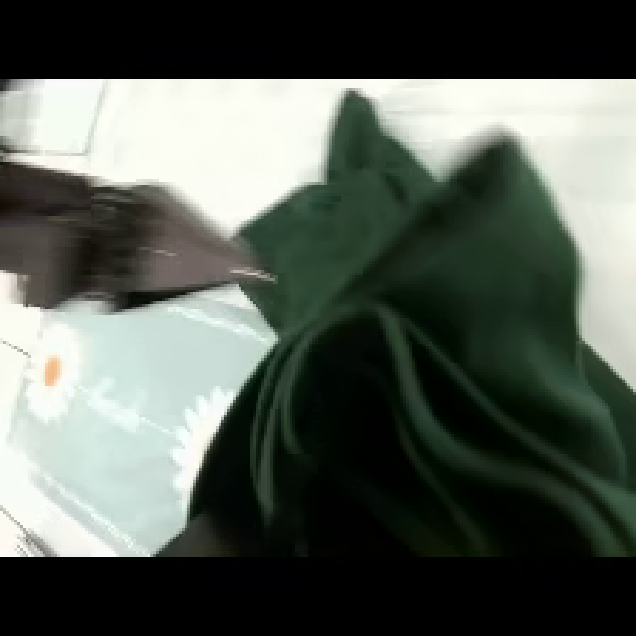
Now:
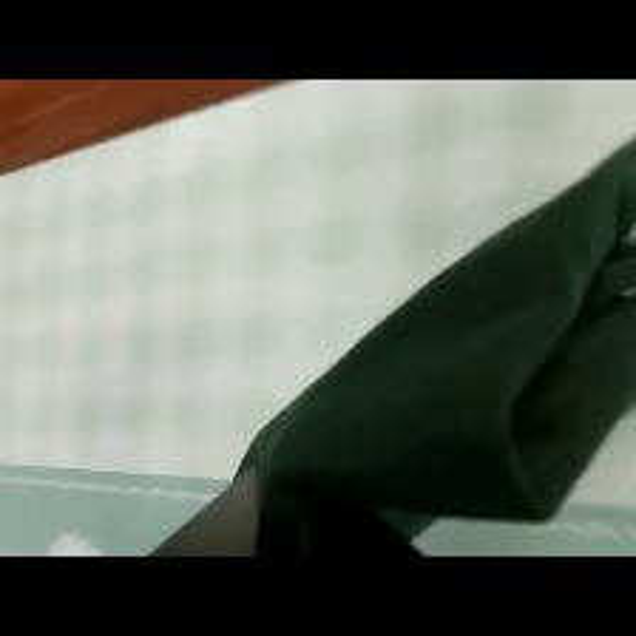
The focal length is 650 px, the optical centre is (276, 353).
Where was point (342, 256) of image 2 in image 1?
out of view
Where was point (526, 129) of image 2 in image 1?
out of view
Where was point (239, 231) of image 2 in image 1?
out of view
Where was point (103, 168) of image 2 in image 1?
out of view
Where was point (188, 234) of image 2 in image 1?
out of view
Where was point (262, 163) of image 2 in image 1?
out of view
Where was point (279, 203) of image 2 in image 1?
out of view
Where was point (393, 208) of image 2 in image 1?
out of view
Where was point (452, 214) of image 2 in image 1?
out of view
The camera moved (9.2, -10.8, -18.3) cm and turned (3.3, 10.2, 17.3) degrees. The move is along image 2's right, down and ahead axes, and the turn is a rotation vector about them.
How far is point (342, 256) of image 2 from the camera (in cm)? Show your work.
Match in image 1: out of view, so can't triangulate
Depth by eye: about 57.0 cm
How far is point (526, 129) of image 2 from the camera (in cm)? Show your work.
Match in image 1: out of view, so can't triangulate
Depth by eye: about 48.7 cm
